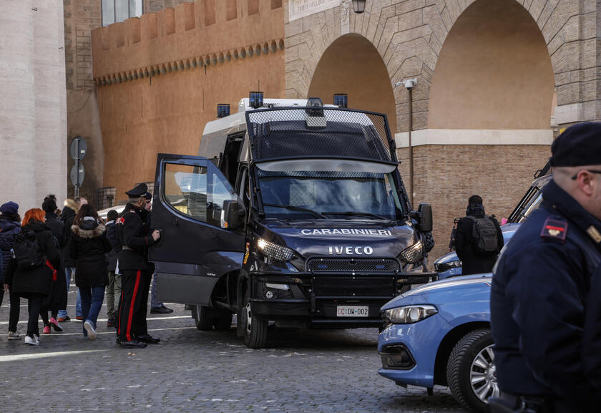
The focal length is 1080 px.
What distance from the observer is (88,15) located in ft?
157

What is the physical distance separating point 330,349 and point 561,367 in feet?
29.9

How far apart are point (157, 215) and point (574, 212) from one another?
996 cm

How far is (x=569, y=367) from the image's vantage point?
2770mm

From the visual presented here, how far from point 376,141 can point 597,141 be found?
1003 centimetres

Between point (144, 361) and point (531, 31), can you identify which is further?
point (531, 31)

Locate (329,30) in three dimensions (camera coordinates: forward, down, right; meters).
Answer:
(31.44, -5.13, 0.84)

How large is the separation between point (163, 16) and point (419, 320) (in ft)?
117

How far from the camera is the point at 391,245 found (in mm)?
11578

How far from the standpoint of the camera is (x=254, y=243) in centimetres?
1173

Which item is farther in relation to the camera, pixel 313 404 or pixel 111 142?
pixel 111 142

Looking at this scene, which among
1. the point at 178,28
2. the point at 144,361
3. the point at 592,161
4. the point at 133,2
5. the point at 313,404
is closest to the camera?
the point at 592,161

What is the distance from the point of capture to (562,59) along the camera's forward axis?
71.2 feet

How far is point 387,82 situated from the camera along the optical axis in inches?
1308

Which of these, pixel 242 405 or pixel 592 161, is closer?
pixel 592 161

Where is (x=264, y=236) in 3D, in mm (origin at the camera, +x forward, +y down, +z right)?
(11594, 323, -388)

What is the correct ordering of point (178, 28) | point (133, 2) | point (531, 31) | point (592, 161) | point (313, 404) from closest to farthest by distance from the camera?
point (592, 161)
point (313, 404)
point (531, 31)
point (178, 28)
point (133, 2)

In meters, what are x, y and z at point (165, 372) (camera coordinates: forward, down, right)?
(9.95, 1.53, -1.24)

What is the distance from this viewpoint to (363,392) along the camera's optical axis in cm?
864

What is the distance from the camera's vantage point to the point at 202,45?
3906 cm

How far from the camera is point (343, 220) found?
12.0 meters

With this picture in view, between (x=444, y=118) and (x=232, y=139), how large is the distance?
14208mm

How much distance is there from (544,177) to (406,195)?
7.45 ft
